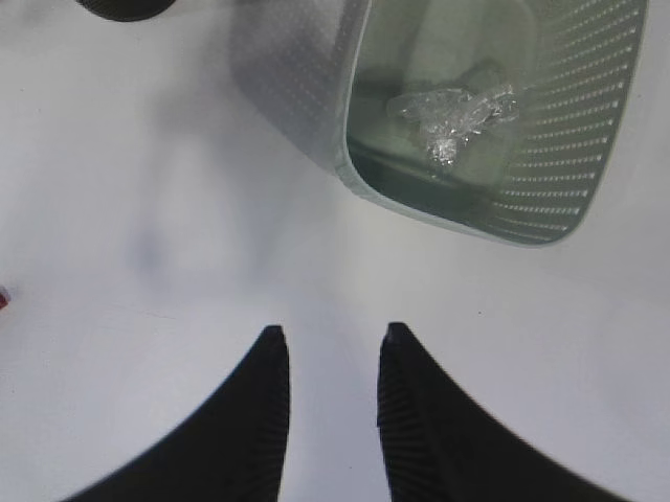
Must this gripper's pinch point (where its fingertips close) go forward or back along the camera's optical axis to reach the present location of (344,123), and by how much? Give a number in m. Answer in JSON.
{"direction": "forward", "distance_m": 0.138}

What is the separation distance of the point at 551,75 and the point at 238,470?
36.4 centimetres

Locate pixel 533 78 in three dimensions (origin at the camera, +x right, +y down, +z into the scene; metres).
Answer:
(0.142, -0.110, 0.373)

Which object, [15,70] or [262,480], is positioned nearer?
[262,480]

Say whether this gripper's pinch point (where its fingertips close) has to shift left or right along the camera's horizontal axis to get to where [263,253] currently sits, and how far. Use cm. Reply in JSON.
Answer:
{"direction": "left", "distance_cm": 4.8}

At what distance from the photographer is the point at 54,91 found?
0.316 meters

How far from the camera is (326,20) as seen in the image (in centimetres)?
35.0

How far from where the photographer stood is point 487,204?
367mm

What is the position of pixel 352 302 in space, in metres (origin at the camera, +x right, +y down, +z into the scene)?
(0.010, 0.049, 0.353)

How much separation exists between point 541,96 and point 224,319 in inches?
10.52

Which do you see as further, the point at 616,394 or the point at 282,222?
the point at 616,394

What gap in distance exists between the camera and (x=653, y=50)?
1.315 feet

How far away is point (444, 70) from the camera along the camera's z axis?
1.196 ft

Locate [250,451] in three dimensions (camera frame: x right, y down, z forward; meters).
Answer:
(-0.012, 0.030, 0.071)

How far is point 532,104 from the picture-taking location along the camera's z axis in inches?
14.51

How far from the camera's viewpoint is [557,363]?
1.263ft

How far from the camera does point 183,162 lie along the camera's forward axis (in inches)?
13.03

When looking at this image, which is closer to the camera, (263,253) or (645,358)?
(263,253)

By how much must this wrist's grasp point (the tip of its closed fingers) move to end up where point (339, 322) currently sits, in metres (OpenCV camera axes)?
(0.003, 0.037, 0.230)

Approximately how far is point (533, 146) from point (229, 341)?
0.798 ft

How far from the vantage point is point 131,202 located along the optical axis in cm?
32.5

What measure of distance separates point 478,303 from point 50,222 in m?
0.289

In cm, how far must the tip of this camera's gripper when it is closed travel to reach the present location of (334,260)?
23.0

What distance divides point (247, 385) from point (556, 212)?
0.851 feet

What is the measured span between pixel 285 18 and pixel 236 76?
5.2cm

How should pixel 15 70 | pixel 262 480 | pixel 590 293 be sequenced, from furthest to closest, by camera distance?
pixel 590 293, pixel 15 70, pixel 262 480

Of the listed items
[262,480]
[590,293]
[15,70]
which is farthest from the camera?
[590,293]
